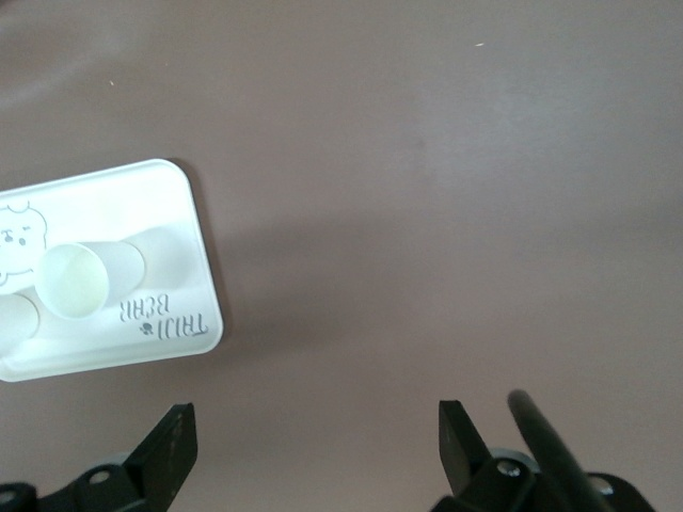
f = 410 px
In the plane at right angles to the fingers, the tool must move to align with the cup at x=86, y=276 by 9.3 inches to the left and 0.6 inches up.
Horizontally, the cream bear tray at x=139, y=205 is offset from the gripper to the left.
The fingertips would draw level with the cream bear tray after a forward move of 11.6 inches.
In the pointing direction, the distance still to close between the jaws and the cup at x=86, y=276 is 9.4 inches.
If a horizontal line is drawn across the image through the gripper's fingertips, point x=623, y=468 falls below it.
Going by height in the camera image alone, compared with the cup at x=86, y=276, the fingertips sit lower.
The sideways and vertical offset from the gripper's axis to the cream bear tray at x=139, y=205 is 8.2 inches to the left and 3.3 inches up.
